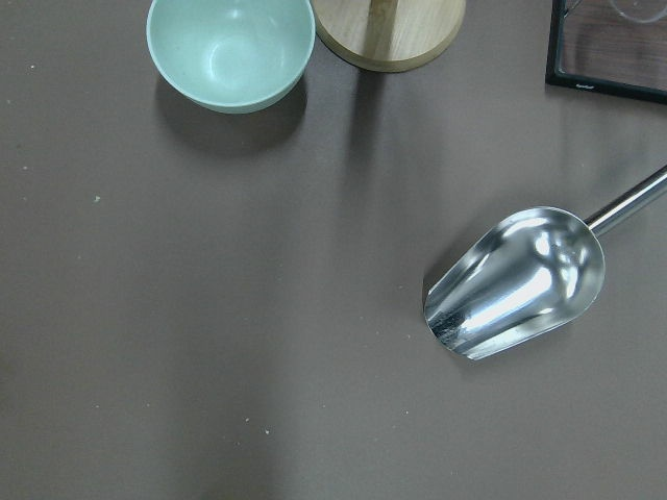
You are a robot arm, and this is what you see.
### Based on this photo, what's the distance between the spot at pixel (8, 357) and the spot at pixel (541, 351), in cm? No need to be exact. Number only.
45

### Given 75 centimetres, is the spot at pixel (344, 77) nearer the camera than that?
Yes.

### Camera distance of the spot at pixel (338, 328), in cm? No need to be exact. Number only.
41

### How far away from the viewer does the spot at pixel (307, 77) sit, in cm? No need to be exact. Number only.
44

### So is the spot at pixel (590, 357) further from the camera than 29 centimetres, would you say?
Yes.

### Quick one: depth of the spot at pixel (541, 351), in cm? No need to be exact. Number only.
42

